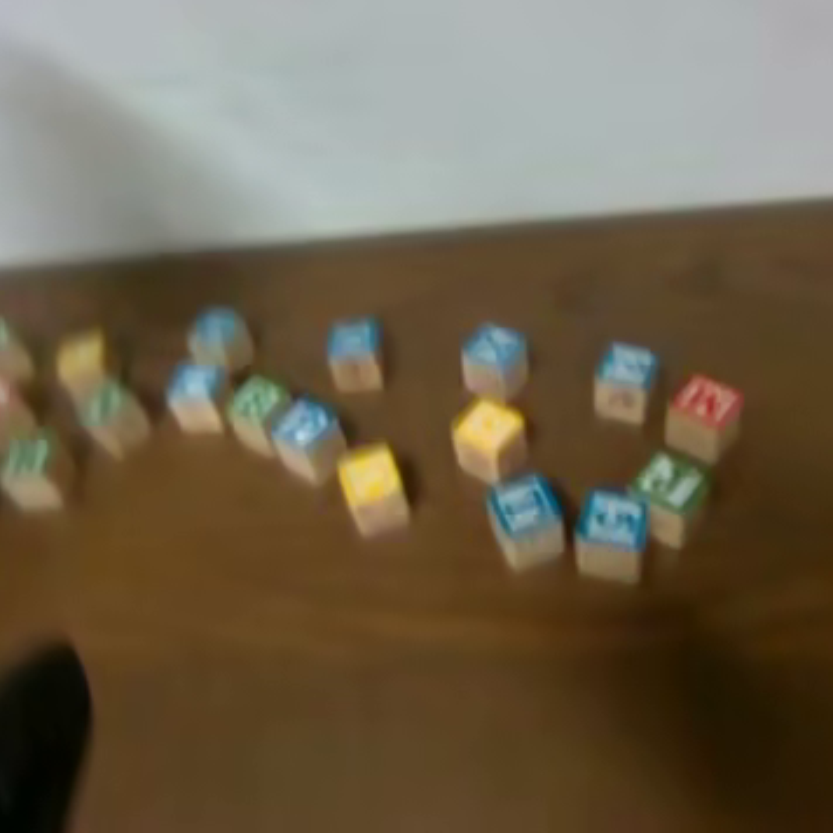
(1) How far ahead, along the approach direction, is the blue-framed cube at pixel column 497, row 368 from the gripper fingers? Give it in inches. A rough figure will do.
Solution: about 14 inches
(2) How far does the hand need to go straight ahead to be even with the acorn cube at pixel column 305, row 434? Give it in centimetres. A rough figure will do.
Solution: about 32 centimetres
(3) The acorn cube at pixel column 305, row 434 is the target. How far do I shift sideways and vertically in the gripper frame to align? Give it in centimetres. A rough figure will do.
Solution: left: 9 centimetres, down: 12 centimetres
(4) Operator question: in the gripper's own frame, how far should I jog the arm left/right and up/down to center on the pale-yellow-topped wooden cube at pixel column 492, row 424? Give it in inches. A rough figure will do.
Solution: right: 1 inch; down: 4 inches
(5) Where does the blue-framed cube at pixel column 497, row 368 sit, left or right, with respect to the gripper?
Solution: right
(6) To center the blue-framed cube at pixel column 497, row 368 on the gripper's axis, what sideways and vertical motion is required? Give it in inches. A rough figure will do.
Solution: right: 1 inch and down: 4 inches
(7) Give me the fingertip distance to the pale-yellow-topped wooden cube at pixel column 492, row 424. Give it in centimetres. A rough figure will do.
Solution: about 32 centimetres
